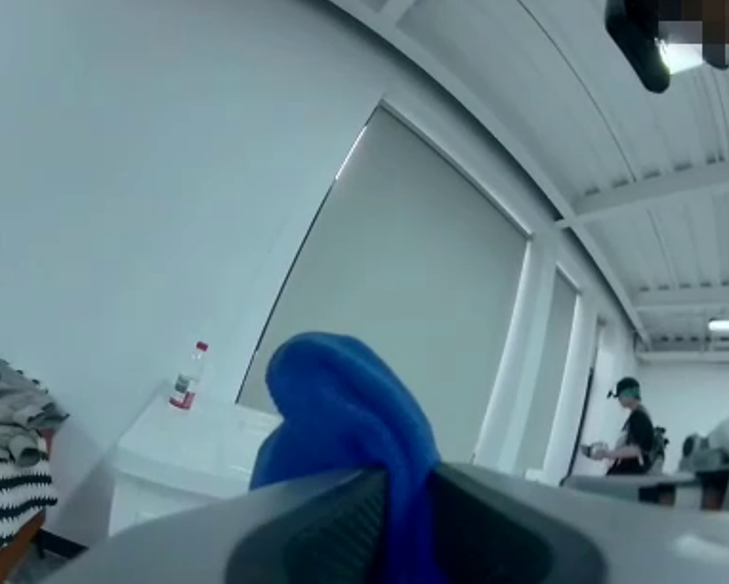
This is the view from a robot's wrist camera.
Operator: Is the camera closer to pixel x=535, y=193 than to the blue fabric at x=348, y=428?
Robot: No.
